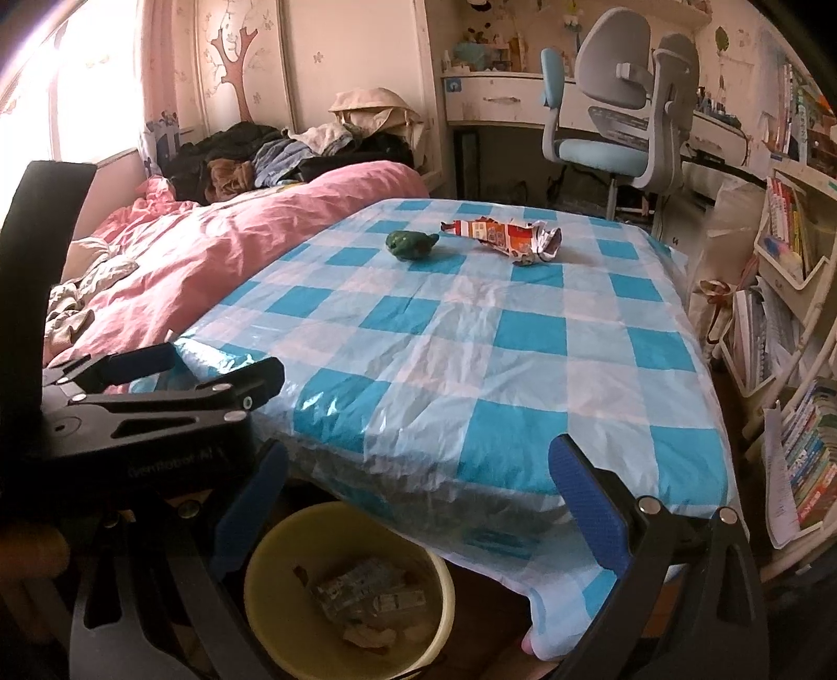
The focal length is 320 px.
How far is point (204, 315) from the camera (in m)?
0.30
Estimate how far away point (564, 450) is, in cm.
9.9
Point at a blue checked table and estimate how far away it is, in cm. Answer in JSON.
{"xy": [471, 356], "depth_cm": 22.2}
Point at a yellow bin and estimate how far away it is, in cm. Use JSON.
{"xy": [348, 591], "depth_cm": 34.6}
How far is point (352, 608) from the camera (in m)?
0.34
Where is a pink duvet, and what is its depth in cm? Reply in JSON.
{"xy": [225, 246], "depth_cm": 37.7}
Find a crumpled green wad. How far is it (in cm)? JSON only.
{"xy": [412, 244], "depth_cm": 34.6}
